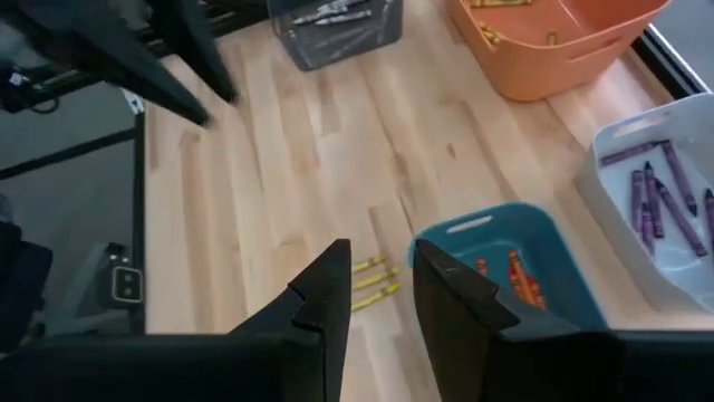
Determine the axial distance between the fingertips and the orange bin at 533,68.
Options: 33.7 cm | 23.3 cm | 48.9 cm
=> 33.7 cm
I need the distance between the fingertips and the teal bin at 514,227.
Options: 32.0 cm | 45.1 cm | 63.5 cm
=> 32.0 cm
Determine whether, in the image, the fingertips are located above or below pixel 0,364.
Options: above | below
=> above
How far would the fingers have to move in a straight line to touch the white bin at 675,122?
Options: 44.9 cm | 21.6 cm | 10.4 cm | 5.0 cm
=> 44.9 cm
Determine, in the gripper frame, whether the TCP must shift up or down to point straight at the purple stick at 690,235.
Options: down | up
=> down
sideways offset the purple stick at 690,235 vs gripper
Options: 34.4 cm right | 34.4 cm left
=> 34.4 cm right
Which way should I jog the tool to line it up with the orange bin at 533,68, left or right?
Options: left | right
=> right
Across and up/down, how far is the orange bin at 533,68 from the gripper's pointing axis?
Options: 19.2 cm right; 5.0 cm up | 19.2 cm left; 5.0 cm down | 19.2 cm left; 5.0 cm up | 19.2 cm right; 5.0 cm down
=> 19.2 cm right; 5.0 cm up
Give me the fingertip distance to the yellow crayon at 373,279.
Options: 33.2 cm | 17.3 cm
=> 33.2 cm
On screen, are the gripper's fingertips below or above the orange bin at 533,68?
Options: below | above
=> below
